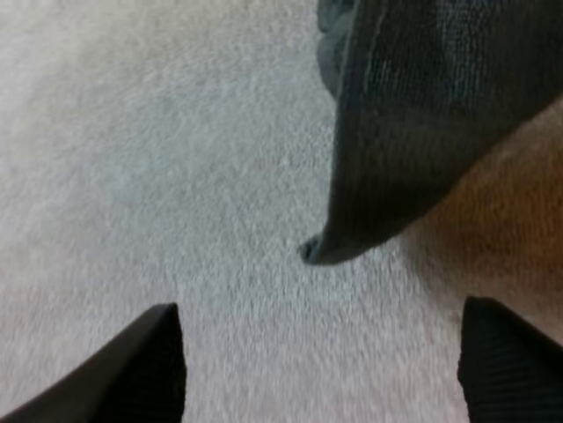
* **the surface at column 441, row 364 depth estimate:** 222 millimetres
* **true distance the surface at column 155, row 33 to the surface at column 165, row 159:** 81 millimetres
* **depth reading for the surface at column 85, row 283:** 351 millimetres
* **the surface at column 175, row 129 behind the surface at column 510, row 237 (depth):** 106 millimetres
* **range to the surface at column 76, row 171:** 365 millimetres
* **measured distance the surface at column 76, row 171 to the surface at column 441, row 364:** 268 millimetres
